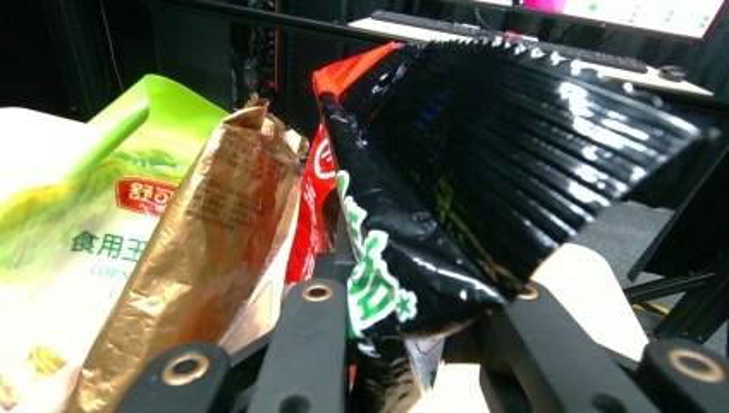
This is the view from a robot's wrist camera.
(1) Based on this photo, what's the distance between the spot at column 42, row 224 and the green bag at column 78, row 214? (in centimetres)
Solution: ~1.6 cm
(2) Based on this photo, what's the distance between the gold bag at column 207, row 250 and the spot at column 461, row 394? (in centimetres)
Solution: ~19.4 cm
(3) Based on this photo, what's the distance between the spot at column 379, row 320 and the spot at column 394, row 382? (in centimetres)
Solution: ~1.7 cm
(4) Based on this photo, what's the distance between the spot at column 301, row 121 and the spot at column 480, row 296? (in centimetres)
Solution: ~206.3 cm
